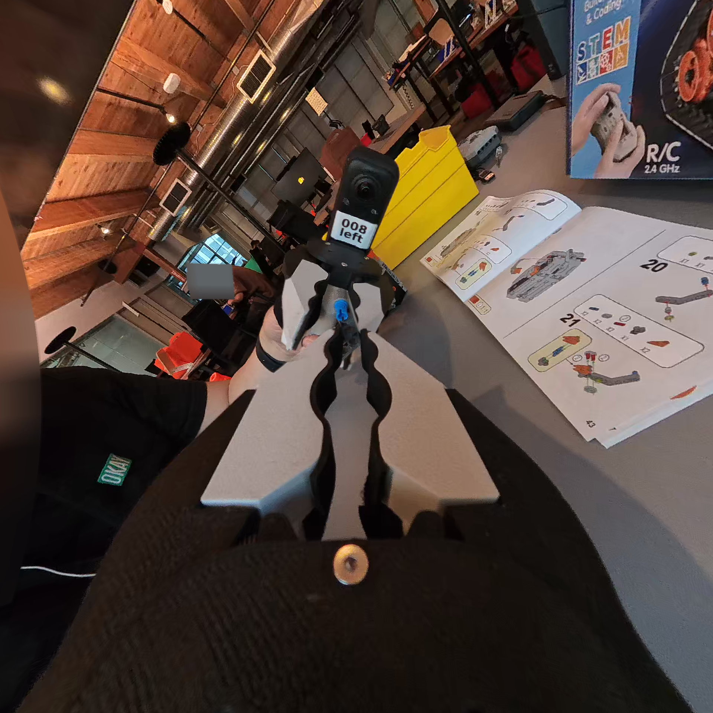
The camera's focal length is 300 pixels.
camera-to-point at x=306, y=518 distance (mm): 239
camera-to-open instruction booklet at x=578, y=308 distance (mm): 203
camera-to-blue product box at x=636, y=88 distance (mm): 189
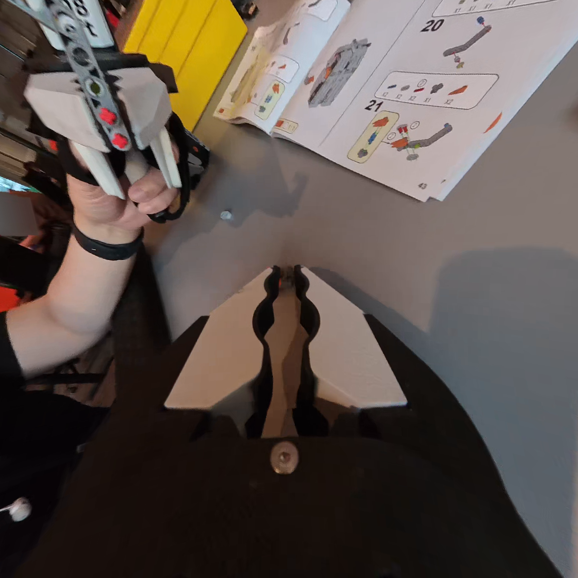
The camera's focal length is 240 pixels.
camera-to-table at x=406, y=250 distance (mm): 129
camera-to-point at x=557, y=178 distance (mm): 98
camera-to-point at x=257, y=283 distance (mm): 116
